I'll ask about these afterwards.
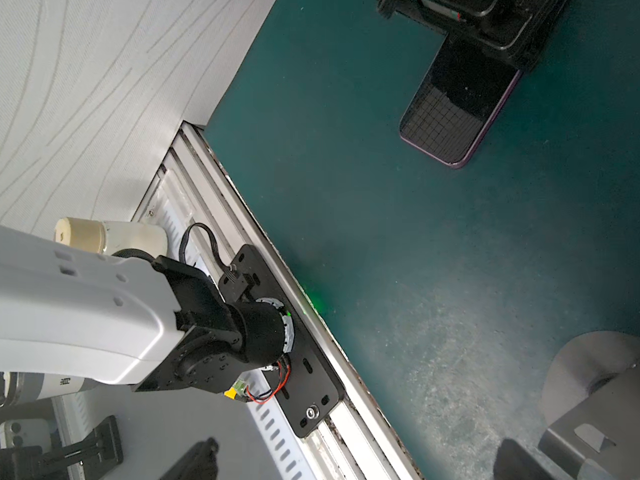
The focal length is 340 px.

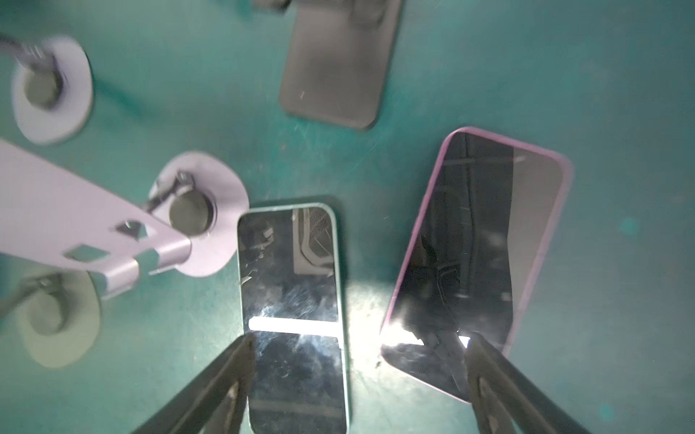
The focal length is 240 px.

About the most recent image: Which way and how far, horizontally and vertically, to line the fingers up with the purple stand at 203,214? left: 11.1 centimetres, up: 0.6 centimetres
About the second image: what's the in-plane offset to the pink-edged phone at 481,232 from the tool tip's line right: 7.5 centimetres, up: 1.0 centimetres
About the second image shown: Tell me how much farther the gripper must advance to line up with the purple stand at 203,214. approx. 9.4 centimetres
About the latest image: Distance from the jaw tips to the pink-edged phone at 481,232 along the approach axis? approx. 6.3 centimetres
